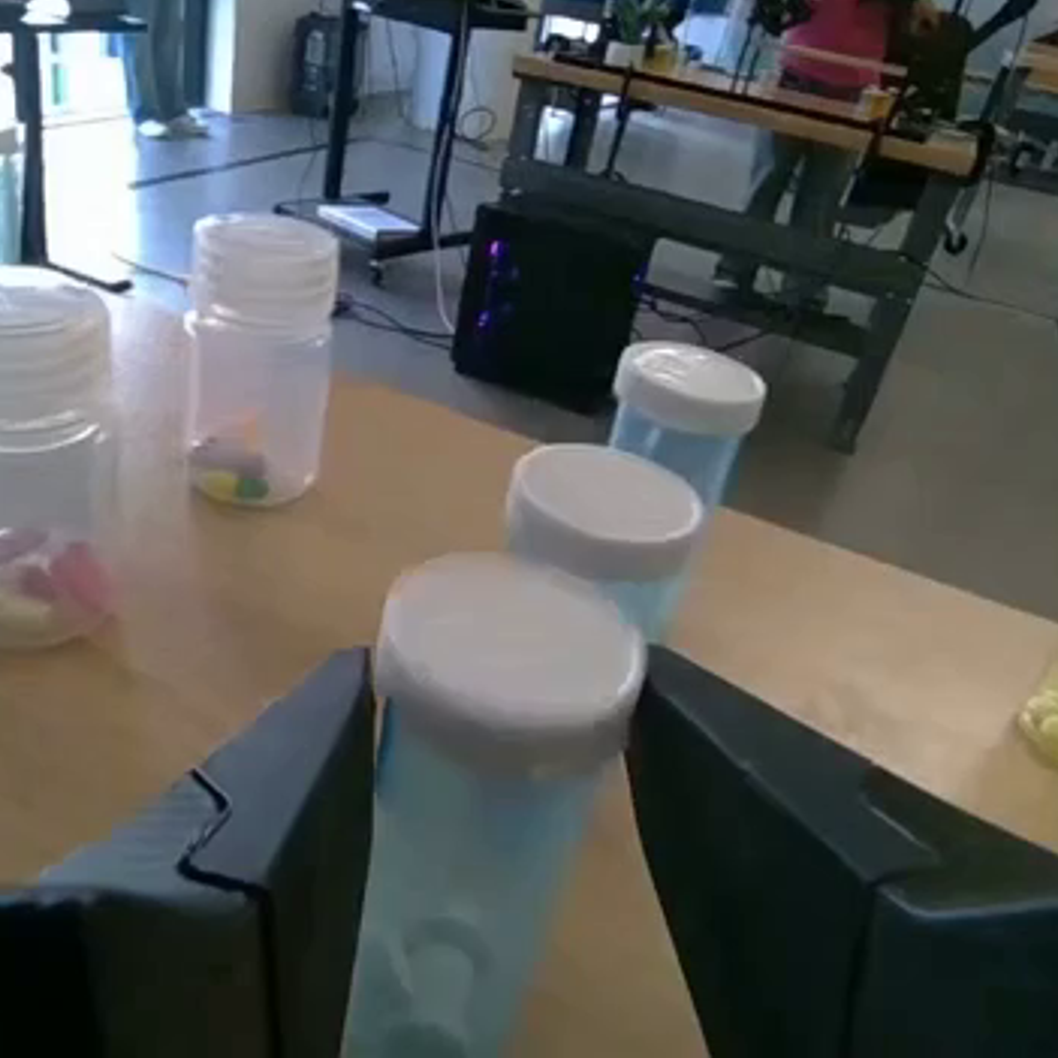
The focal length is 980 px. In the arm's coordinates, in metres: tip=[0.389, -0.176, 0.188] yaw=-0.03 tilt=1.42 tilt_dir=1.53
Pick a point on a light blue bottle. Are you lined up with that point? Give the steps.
Light blue bottle: at (474, 764)
Spot straight below the gripper: (513, 683)
Offset right in the picture: about -0.006 m
Offset up in the picture: about -0.020 m
Picture right, in the arm's axes = (cos(yaw), sin(yaw)) = (cos(-0.03), sin(-0.03)) = (1.000, -0.030)
Picture up, in the arm's axes = (-sin(yaw), cos(yaw)) = (0.030, 1.000)
Move = offset right * picture right + offset up * picture up = -0.006 * (1.000, -0.030) + (-0.020) * (0.030, 1.000) = (-0.007, -0.020) m
New position = tip + move = (0.389, -0.176) + (-0.007, -0.020) = (0.382, -0.196) m
Length of the move = sqrt((-0.007)^2 + (-0.020)^2) = 0.021 m
Lined up (within 0.02 m)? 0.021 >= 0.02, so no
